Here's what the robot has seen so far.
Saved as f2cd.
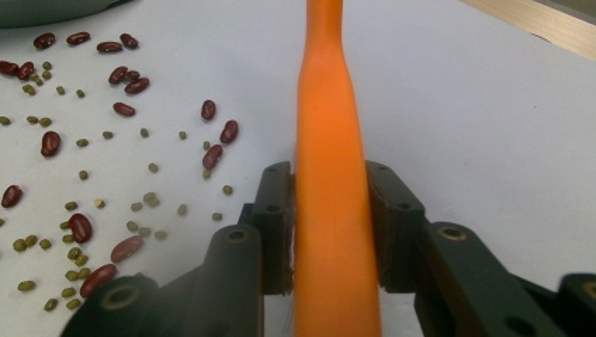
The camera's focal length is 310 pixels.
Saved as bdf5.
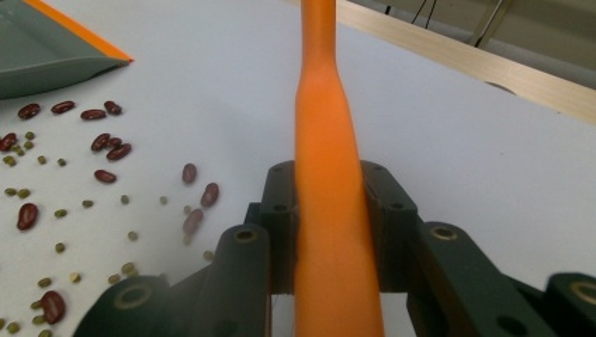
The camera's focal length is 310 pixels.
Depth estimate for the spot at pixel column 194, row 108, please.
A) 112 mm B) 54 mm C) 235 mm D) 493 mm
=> C
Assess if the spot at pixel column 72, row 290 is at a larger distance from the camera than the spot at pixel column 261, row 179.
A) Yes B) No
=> B
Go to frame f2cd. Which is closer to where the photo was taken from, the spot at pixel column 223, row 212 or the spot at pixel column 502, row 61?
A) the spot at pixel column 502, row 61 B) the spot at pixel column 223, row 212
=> B
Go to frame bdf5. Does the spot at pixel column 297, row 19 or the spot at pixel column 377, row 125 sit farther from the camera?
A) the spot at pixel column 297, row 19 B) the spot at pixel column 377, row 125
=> A
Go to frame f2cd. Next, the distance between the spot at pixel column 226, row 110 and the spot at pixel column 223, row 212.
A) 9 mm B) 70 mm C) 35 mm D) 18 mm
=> B
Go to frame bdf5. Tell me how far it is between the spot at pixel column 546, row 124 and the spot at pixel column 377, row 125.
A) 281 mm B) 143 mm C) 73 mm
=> B
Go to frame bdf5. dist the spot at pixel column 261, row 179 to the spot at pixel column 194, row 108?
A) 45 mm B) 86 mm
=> B
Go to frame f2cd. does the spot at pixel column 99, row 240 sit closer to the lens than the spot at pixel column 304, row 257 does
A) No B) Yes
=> A
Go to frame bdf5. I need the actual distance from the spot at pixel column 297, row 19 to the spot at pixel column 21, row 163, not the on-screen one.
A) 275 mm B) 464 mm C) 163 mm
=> A
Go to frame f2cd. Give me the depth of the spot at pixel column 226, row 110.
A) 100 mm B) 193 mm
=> B
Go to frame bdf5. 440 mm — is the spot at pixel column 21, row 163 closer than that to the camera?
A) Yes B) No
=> A
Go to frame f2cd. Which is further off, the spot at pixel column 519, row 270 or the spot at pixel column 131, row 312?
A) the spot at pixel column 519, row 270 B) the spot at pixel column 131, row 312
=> A
